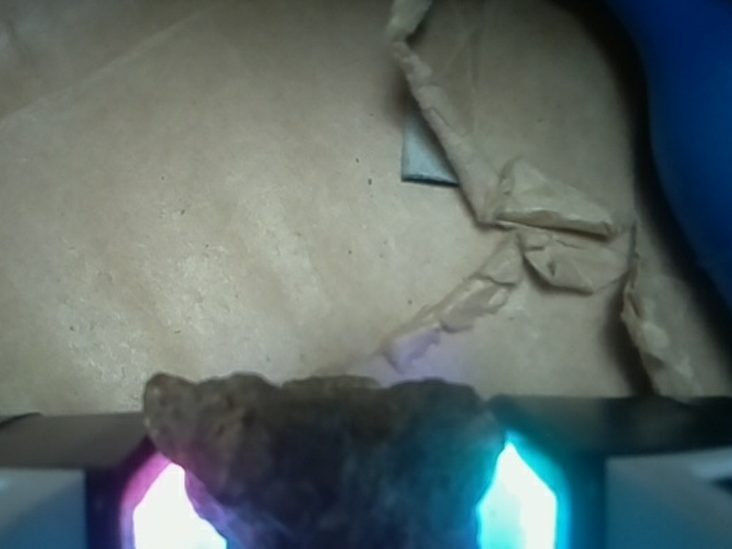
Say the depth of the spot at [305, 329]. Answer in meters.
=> About 0.065 m.
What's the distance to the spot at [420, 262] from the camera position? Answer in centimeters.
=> Close to 7.0 cm.
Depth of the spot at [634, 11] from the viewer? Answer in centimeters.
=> The depth is 6.8 cm.
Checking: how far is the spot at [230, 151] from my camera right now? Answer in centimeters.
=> Close to 6.9 cm.
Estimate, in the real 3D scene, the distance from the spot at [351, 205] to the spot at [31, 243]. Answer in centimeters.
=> Close to 4.8 cm.
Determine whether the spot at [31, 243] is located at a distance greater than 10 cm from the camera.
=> No.
